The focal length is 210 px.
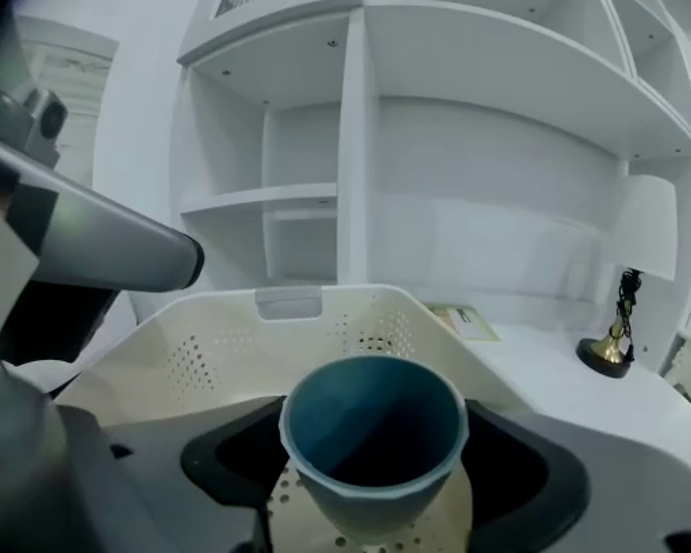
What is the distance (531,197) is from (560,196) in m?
0.086

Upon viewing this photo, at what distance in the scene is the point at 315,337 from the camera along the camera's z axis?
241 millimetres

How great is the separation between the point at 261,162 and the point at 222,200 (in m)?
0.268

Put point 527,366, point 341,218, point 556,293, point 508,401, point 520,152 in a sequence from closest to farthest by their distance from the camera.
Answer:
point 508,401 < point 341,218 < point 527,366 < point 520,152 < point 556,293

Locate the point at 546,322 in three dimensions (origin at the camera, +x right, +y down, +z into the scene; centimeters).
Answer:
(51.3, 10.6, 37.9)

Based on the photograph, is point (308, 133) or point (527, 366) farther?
point (308, 133)

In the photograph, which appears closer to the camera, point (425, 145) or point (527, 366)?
point (527, 366)

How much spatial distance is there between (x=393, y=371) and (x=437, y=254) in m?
0.416

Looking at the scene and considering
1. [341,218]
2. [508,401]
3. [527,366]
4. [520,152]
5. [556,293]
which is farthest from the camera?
[556,293]

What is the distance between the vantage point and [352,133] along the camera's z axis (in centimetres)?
20.4

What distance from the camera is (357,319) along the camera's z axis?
0.241 metres

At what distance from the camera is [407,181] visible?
1.395 feet

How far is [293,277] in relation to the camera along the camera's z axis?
0.540 m

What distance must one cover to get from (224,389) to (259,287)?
11.81 inches

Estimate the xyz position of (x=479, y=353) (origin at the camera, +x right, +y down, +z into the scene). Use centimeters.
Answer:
(7.8, 4.5, 10.1)

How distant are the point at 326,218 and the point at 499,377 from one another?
0.460 meters

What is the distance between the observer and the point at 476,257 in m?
0.421

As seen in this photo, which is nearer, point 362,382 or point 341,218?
point 362,382

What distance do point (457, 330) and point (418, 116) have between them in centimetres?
45.3

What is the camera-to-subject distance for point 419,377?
0.254 ft

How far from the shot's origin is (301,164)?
0.457 m

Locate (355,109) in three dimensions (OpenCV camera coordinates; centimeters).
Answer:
(0.4, -18.0, 19.8)

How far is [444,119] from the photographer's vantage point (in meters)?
0.370
